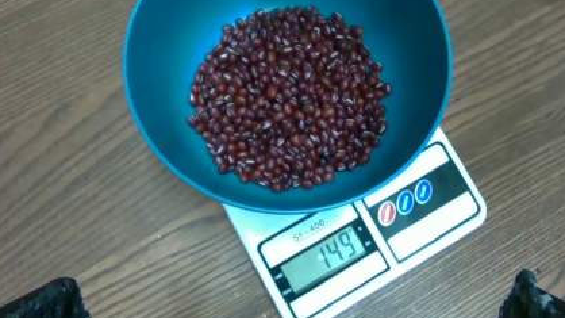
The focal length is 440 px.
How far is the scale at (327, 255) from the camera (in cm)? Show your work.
True span ≈ 15.3 cm
Edge pixels: (258, 273), (462, 165)
Span in pixels = √((462 − 258)² + (273 − 165)²) = 231 px
Distance from the camera = focal length × true span / span in pixels = 440 × 15.3 / 231 = 29.1 cm
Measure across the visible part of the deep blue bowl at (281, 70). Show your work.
True span ≈ 16.5 cm
Edge pixels: (127, 30), (442, 113)
Span in pixels = √((442 − 127)² + (113 − 30)²) = 326 px
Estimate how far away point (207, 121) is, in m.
0.269
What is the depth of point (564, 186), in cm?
31.3
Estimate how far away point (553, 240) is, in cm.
30.2
